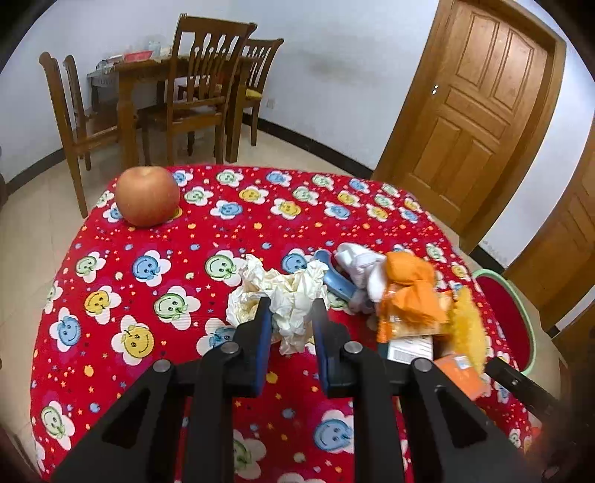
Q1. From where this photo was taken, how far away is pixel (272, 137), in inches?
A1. 76.0 in.

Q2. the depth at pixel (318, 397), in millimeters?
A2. 140 mm.

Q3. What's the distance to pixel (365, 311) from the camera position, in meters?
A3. 0.192 m.

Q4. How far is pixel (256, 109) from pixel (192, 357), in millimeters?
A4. 1734 mm.

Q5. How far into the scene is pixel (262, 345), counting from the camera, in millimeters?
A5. 82 mm.

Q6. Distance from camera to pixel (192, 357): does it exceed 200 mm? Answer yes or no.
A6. No.

